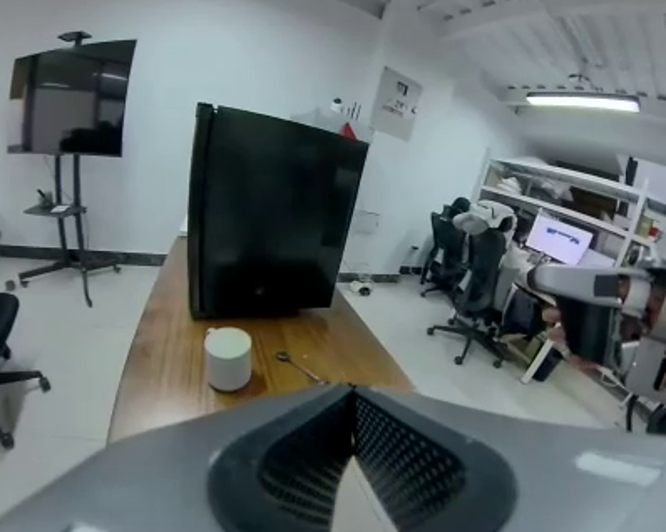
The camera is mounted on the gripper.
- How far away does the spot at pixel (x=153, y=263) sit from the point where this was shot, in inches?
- Depth: 80 inches.
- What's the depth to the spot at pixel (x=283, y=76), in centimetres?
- Its depth is about 174 centimetres.
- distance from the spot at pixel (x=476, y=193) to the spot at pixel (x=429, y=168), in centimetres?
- Close to 102 centimetres.
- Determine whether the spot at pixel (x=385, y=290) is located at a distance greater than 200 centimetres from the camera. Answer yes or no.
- yes
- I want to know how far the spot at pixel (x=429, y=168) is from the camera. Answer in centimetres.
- Estimated at 254 centimetres.
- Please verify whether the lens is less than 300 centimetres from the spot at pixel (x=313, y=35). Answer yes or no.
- yes
